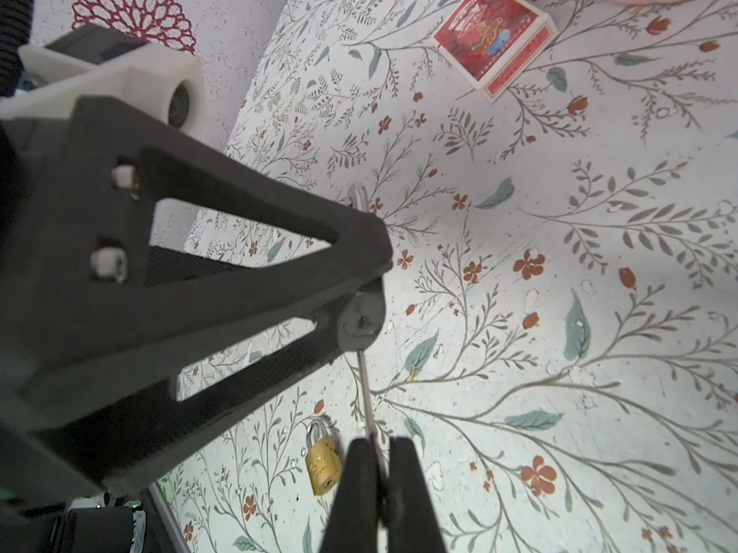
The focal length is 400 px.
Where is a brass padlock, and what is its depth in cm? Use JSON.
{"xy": [325, 465], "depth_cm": 25.6}
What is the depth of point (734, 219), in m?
0.17
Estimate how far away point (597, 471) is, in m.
0.17
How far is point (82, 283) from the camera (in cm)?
6.8
